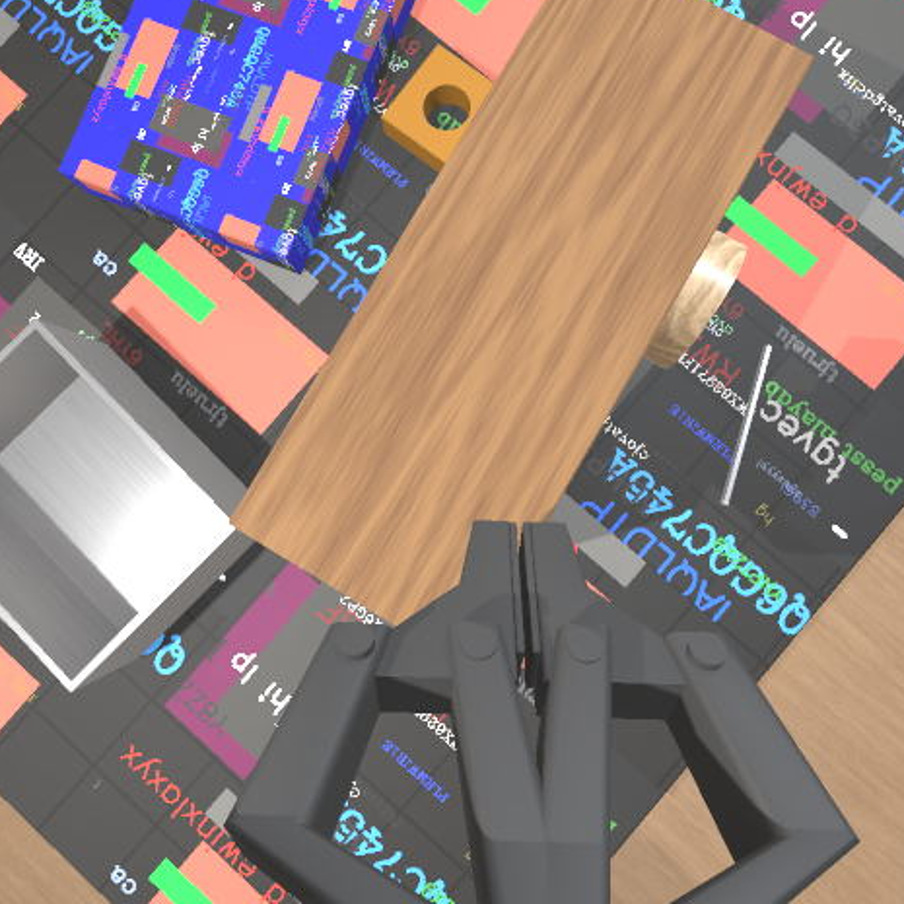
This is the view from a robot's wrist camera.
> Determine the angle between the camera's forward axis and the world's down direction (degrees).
4
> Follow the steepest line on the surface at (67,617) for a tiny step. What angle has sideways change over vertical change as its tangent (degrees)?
0
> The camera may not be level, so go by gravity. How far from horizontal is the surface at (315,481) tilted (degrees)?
0
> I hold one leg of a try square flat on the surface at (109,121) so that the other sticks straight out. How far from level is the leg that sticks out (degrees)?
90
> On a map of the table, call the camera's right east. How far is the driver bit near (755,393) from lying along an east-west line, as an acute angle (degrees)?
73
